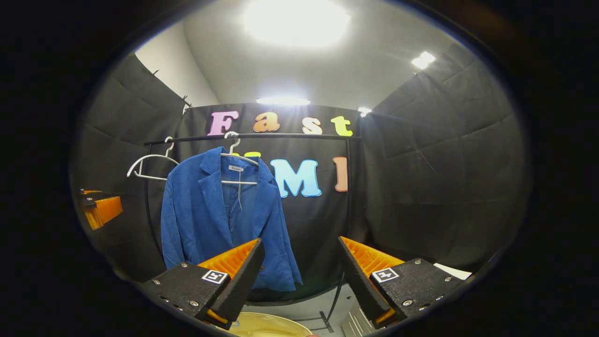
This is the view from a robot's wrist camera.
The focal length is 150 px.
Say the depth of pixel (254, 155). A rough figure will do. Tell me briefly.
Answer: Around 42 in.
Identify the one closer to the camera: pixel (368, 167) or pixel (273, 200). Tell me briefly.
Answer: Pixel (273, 200) is nearer.
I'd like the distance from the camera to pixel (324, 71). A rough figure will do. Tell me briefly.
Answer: It's 72 in away.
